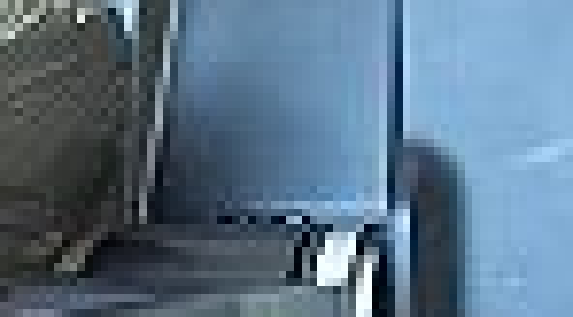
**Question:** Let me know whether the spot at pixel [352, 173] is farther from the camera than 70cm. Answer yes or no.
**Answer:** no

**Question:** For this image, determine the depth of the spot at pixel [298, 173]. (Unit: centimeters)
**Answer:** 48.9cm

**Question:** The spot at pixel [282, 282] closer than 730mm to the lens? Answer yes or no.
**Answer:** yes

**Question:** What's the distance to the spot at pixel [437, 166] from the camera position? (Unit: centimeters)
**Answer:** 42.1cm

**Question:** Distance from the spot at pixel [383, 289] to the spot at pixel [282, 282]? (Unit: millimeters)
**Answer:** 76mm

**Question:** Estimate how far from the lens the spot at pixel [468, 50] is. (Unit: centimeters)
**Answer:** 43.9cm

